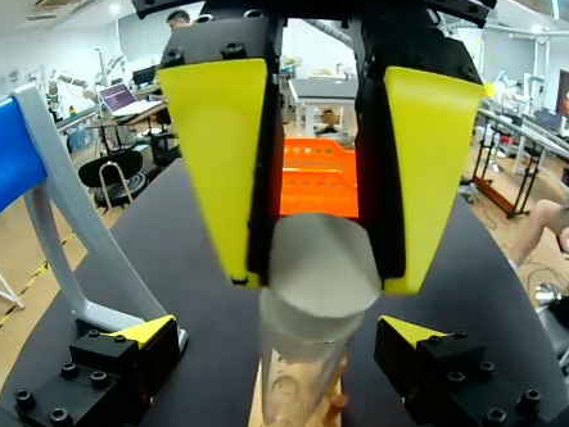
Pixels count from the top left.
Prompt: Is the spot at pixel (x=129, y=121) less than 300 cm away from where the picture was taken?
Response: yes

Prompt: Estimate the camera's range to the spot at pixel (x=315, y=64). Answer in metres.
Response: 4.381 m

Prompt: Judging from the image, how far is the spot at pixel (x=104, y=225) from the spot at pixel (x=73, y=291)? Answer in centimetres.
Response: 14.3 cm

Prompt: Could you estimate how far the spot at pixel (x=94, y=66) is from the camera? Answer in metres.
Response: 3.978 m

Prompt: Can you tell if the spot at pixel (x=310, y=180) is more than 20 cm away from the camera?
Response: yes

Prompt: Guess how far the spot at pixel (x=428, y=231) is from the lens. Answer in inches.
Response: 2.8 in

